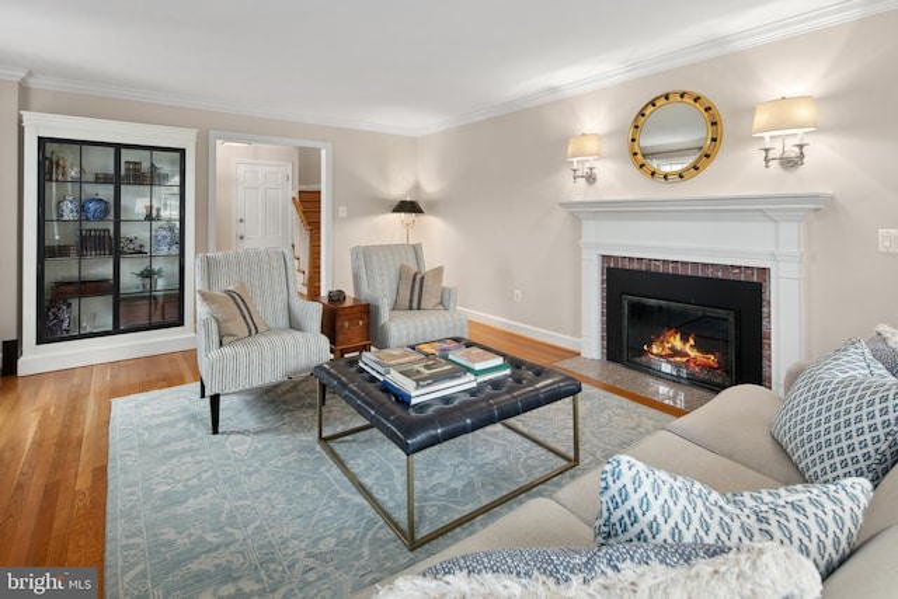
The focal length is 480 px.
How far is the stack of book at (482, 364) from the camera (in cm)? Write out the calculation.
Edges: (447, 351), (506, 375)
Physical size ≈ 30.2 cm
Apparent size = √((506 − 447)² + (375 − 351)²) = 64 px
Depth = focal length × physical size ÷ apparent size = 480 × 30.2 ÷ 64 = 226.5 cm
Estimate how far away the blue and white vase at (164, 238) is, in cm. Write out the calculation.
Edges: (166, 222), (166, 254)
Physical size ≈ 28.7 cm
Apparent size = 254 − 222 = 32 px
Depth = focal length × physical size ÷ apparent size = 480 × 28.7 ÷ 32 = 430.5 cm
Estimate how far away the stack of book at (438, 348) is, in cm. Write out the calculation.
Edges: (418, 351), (462, 342)
Physical size ≈ 24.2 cm
Apparent size = √((462 − 418)² + (351 − 342)²) = 45 px
Depth = focal length × physical size ÷ apparent size = 480 × 24.2 ÷ 45 = 258.1 cm
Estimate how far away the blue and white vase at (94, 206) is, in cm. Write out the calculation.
Edges: (81, 207), (110, 207)
Physical size ≈ 24.3 cm
Apparent size = 110 − 81 = 29 px
Depth = focal length × physical size ÷ apparent size = 480 × 24.3 ÷ 29 = 402.2 cm
